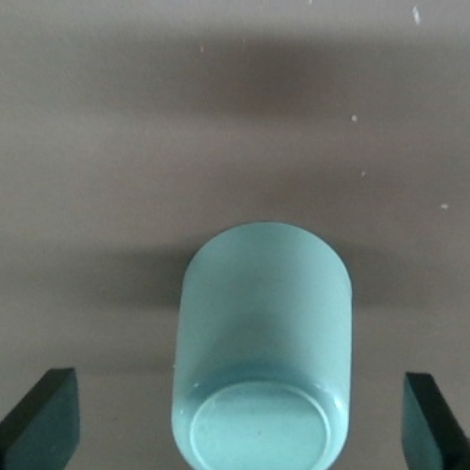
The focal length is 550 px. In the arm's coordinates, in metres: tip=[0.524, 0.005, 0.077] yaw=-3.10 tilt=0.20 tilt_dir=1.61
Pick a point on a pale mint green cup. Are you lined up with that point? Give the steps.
Pale mint green cup: at (265, 321)
Going straight down, the gripper lands at: (246, 385)
Offset right in the picture ≈ 0.005 m
Offset up in the picture ≈ 0.007 m
Picture right, in the arm's axes = (cos(yaw), sin(yaw)) = (cos(-3.10), sin(-3.10)) = (-0.999, -0.042)
Picture up, in the arm's axes = (-sin(yaw), cos(yaw)) = (0.042, -0.999)
Move = offset right × picture right + offset up × picture up = 0.005 × (-0.999, -0.042) + 0.007 × (0.042, -0.999) = (-0.005, -0.007) m
Goal = tip + move = (0.524, 0.005) + (-0.005, -0.007) = (0.519, -0.002) m
Length of the move = √((-0.005)² + (-0.007)²) = 0.009 m
Lined up (within 0.02 m)? 0.009 < 0.02, so yes
